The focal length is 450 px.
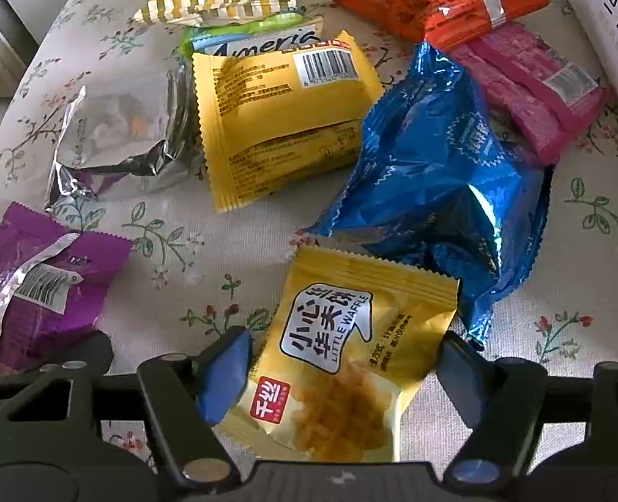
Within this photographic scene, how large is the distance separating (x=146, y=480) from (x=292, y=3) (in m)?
0.207

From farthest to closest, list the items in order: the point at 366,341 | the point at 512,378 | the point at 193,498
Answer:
the point at 366,341 → the point at 512,378 → the point at 193,498

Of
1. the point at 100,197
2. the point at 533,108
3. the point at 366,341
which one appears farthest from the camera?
the point at 100,197

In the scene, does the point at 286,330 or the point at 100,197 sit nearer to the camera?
the point at 286,330

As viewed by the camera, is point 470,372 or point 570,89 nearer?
point 470,372

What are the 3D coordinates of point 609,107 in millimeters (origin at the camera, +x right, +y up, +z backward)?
(149, 71, -183)

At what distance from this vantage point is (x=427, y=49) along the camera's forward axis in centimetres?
15.3

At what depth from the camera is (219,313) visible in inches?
6.91

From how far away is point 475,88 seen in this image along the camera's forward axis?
13.9cm

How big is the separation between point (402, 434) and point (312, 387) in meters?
0.044

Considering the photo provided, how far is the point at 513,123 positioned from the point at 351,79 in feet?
0.239

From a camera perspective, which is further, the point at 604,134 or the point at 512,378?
the point at 604,134

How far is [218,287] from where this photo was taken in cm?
18.0

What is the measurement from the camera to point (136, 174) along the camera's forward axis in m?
0.187

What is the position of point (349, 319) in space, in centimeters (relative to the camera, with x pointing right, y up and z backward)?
(1.2, -2.0, -13.2)

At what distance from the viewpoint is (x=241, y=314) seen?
174mm

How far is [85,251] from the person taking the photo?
0.583 ft

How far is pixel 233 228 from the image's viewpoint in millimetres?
188

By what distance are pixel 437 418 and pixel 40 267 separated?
165 millimetres

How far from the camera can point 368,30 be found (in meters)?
0.224

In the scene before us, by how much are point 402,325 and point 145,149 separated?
128 millimetres

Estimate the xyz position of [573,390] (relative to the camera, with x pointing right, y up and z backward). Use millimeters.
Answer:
(53, -29, -79)

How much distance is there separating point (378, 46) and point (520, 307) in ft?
0.483
